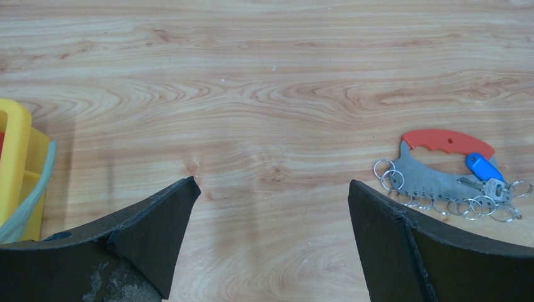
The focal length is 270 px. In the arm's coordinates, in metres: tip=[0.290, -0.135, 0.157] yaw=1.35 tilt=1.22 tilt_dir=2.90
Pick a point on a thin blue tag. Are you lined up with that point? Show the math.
Thin blue tag: at (484, 170)
Where the gripper would land if it went straight down: (259, 214)
Gap right in the image: about 0.261 m
Gap up in the image: about 0.053 m
Image right, in the arm's axes = (cos(yaw), sin(yaw)) = (cos(1.35), sin(1.35)) = (0.219, 0.976)
Image up, in the arm's axes = (-sin(yaw), cos(yaw)) = (-0.976, 0.219)
Move = gap right * image right + gap up * image up = 0.261 * (0.219, 0.976) + 0.053 * (-0.976, 0.219) = (0.005, 0.266) m
Target = tip + move = (0.290, -0.135) + (0.005, 0.266) = (0.295, 0.131) m
Length of the move = sqrt(0.005^2 + 0.266^2) = 0.266 m
Lined up (within 0.02 m)? 0.266 >= 0.02, so no
